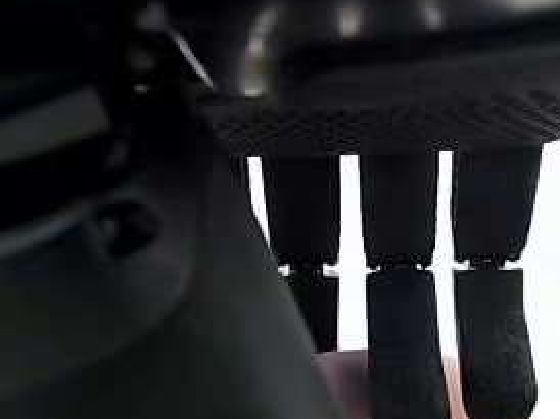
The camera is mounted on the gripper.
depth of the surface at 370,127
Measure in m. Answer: approx. 0.080 m
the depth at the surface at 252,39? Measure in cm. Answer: approx. 5.7 cm
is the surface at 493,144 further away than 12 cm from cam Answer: no
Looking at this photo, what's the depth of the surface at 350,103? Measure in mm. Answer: approx. 67 mm
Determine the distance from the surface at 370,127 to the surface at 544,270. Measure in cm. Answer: approx. 37.5 cm
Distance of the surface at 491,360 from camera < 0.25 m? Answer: yes
